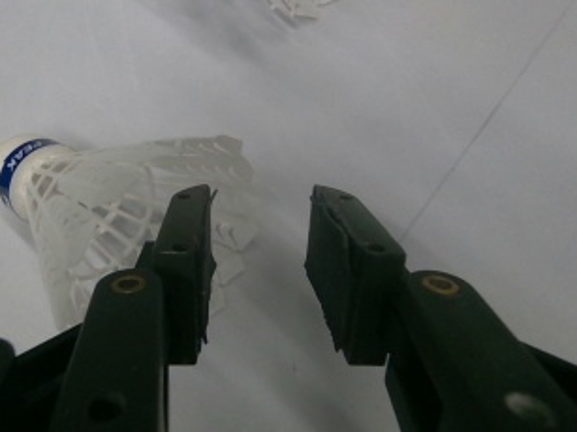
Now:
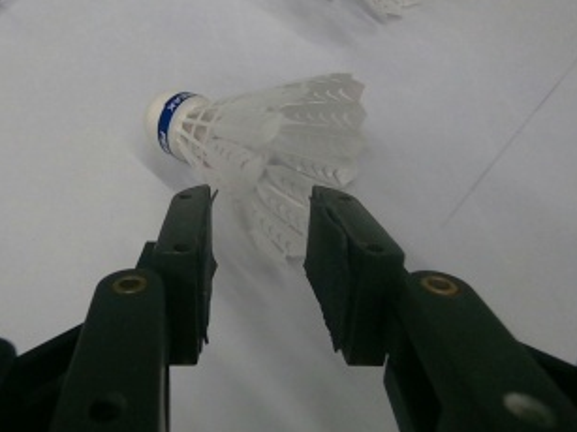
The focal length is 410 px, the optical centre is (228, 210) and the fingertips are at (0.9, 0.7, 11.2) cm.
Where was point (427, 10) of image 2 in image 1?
[348, 8]
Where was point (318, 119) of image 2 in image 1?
[199, 172]
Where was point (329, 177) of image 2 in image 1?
[224, 237]
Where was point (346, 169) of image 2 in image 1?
[243, 228]
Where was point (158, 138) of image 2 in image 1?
[0, 193]
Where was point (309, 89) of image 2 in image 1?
[180, 142]
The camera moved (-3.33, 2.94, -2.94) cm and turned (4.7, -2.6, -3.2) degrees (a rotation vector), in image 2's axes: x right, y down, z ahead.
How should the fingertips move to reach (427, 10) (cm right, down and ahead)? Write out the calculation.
Match in image 1: (348, 8)
Lens distortion: small
Corrected for the turn = (348, 8) rotated by (-4.7, 2.6, 3.2) degrees = (374, 53)
Shift in x = 374 − 427 = -53 px
Pixels from centre = 374 − 228 = 146 px
Depth = (focal length × move right − pixels from centre × move ahead) / shift = (410 × (-3.33) − 146 × (-2.94)) / (-53) = (-1365.3 − (-429.24)) / (-53) = -936.06 / (-53) = 17.7 cm
Right of the camera = (x − centre x) × depth / focal length = (427 − 228) × 17.7 / 410 = 8.6 cm
Down from the camera = (y − centre y) × depth / focal length = (10 − 210) × 17.7 / 410 = -8.6 cm
From the fingertips = (right, down, depth) − fingertips = (8.6, -8.6, 17.7) − (0.9, 0.7, 11.2) = (7.7, -9.3, 6.5) cm
If I closed now, would that point be between the fingertips? no
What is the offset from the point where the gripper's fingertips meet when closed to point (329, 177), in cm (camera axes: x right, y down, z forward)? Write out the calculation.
Match in image 1: (224, 237)
Lens distortion: small
Corrected for the turn = (224, 237) rotated by (-4.7, 2.6, 3.2) degrees = (240, 271)
Shift in y = 271 − 177 = 94 px
Pixels from centre = 271 − 210 = 61 px
Depth = (focal length × move down − pixels from centre × move ahead) / shift = (410 × 2.94 − 61 × (-2.94)) / 94 = (1205.4 − (-179.34)) / 94 = 1384.74 / 94 = 14.7 cm
Right of the camera = (x − centre x) × depth / focal length = (329 − 228) × 14.7 / 410 = 3.6 cm
Down from the camera = (y − centre y) × depth / focal length = (177 − 210) × 14.7 / 410 = -1.2 cm
From the fingertips = (right, down, depth) − fingertips = (3.6, -1.2, 14.7) − (0.9, 0.7, 11.2) = (2.7, -1.9, 3.5) cm
If I closed now, would that point be between the fingertips? no
